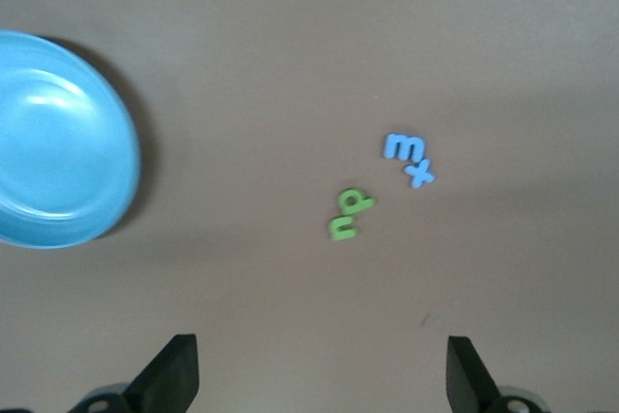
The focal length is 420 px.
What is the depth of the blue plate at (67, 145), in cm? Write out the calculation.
Actual span ≈ 18.3 cm
Opposite edges: (67, 50), (67, 246)
Span in pixels = 246 - 50 = 196 px
Depth = focal length × actual span / span in pixels = 420 × 18.3 / 196 = 39.2 cm
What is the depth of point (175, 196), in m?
0.425
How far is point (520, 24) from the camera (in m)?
0.390
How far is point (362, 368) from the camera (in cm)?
49.2
